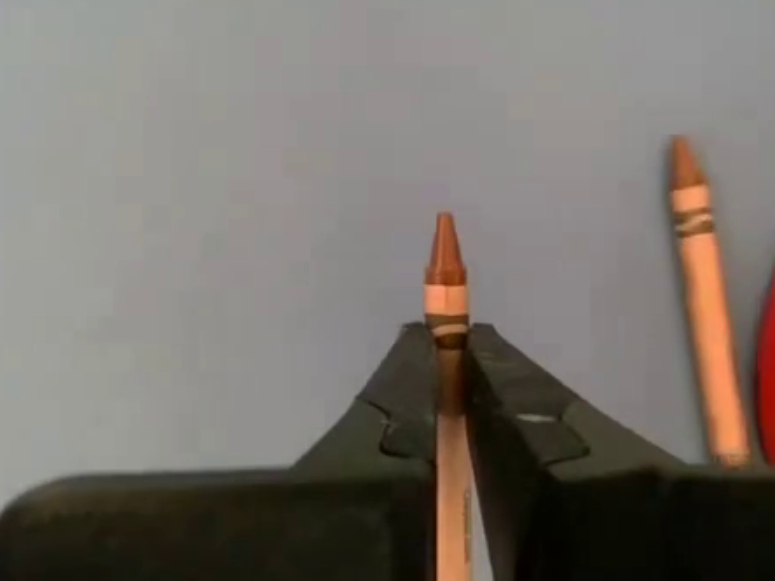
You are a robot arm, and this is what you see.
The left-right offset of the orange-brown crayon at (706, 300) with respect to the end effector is 6 cm right.
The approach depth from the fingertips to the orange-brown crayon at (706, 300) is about 3 cm.
